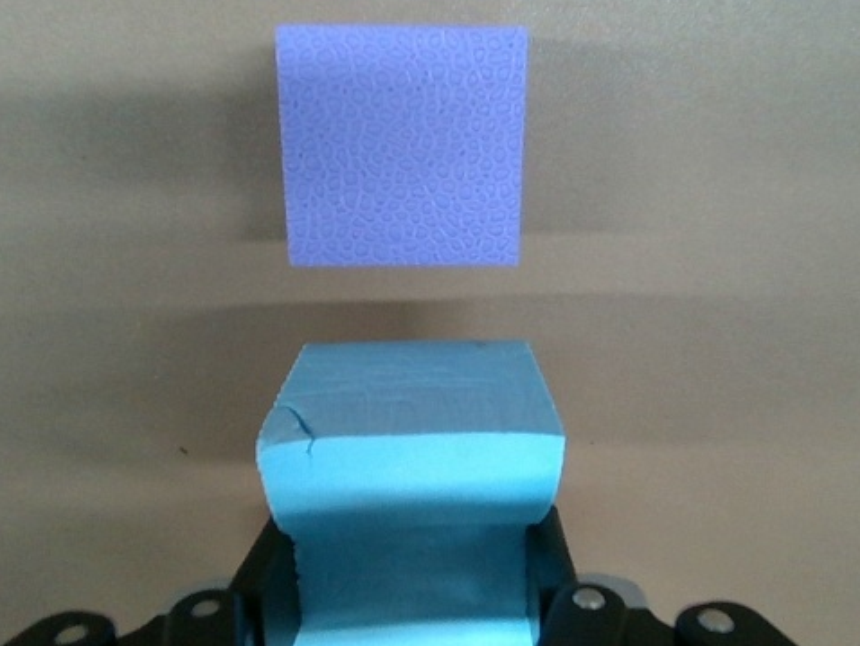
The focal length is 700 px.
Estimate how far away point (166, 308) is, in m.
0.241
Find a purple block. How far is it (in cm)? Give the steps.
Location: (400, 148)
Opposite edges: (281, 145), (524, 145)
Span in pixels = 524 - 281 = 243 px
Real span ~ 5.8 cm
Depth = focal length * real span / span in pixels = 700 * 5.8 / 243 = 16.7 cm
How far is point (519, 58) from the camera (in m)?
0.160
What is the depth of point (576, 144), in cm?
22.9
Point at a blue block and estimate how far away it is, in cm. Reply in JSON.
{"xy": [412, 457], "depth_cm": 13.5}
